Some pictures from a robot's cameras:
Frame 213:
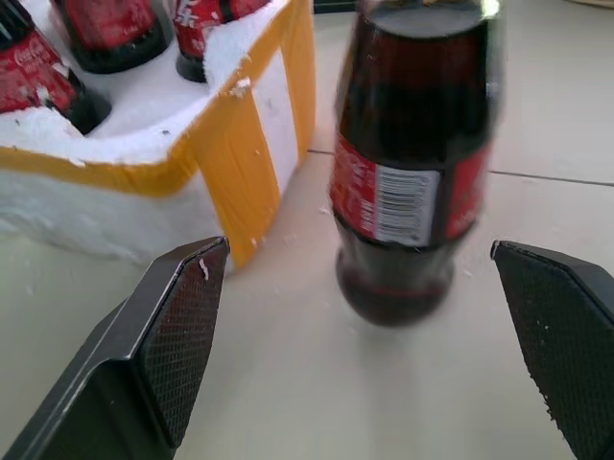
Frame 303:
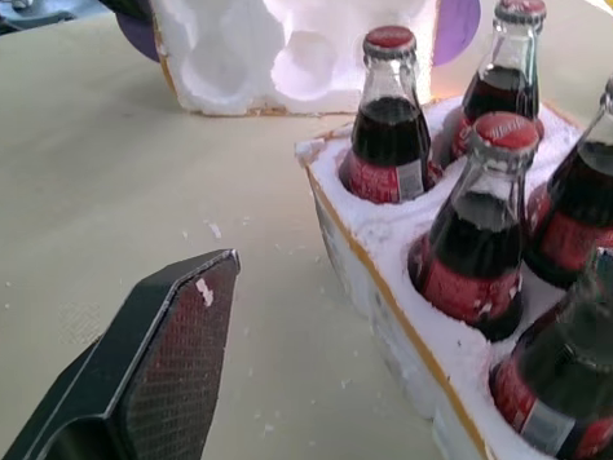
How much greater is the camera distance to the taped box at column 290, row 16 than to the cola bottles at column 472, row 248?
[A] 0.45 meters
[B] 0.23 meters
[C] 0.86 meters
B
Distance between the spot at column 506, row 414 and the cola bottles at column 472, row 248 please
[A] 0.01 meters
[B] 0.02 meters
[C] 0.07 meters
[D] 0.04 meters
C
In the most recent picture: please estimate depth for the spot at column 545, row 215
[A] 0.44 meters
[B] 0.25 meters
B
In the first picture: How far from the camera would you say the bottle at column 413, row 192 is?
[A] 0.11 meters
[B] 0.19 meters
A
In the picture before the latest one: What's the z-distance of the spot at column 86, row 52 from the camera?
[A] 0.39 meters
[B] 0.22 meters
B
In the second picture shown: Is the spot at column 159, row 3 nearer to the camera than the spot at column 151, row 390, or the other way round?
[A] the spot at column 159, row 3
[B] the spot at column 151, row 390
B
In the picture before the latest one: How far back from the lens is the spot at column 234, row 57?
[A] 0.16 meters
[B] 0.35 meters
A
